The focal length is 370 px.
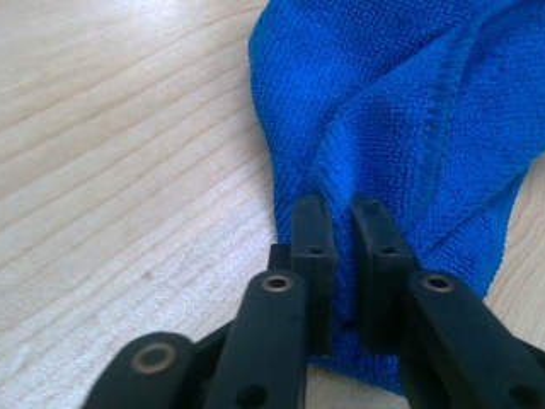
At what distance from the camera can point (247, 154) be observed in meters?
0.130

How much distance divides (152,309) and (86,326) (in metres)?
0.016

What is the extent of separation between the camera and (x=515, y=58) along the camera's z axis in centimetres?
10.8

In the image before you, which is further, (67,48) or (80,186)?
(67,48)

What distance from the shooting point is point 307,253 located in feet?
0.245

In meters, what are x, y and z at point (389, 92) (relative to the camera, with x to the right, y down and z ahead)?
(0.031, -0.030, 0.097)

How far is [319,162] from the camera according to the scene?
0.322 ft

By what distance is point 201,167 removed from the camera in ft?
0.411

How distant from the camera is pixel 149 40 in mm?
146

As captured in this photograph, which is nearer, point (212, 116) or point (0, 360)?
point (0, 360)

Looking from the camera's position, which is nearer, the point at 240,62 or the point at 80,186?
the point at 80,186

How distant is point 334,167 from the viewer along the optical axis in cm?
9.7

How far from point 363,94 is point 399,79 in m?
0.010

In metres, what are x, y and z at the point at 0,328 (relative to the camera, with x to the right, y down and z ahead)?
(-0.067, 0.031, 0.096)

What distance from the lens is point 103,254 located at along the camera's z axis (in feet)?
0.354

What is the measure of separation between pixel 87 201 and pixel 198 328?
0.165 ft

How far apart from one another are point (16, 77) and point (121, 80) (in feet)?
0.108

